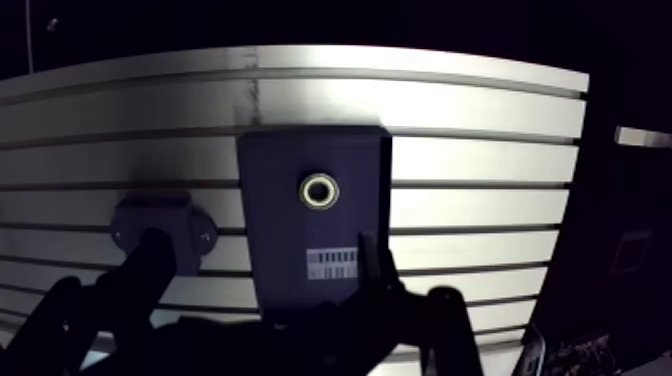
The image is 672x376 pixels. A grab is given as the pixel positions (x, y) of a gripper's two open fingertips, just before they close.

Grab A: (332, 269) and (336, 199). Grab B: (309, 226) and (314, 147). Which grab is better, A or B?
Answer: B

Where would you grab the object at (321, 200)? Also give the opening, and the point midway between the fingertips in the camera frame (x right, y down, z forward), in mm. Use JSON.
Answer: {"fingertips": [[288, 189], [349, 187]], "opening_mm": 54, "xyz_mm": [-12, -9, 341]}

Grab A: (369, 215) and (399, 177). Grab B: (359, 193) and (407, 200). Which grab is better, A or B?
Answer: B

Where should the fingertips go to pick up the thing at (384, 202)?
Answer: [[369, 201], [398, 200]]

